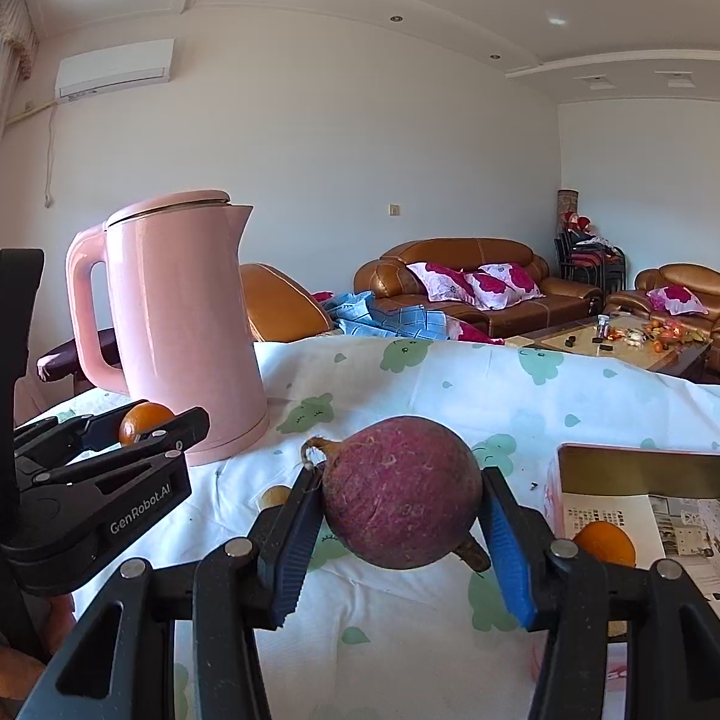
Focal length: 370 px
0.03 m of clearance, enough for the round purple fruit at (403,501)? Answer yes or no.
No.
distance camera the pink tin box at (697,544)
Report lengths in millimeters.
174 mm.
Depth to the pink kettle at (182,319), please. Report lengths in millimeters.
261 mm or so.
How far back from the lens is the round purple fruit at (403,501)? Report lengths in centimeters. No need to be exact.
Its depth is about 9 cm.
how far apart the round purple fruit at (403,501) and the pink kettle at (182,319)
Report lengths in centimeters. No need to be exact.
Looks like 25 cm.
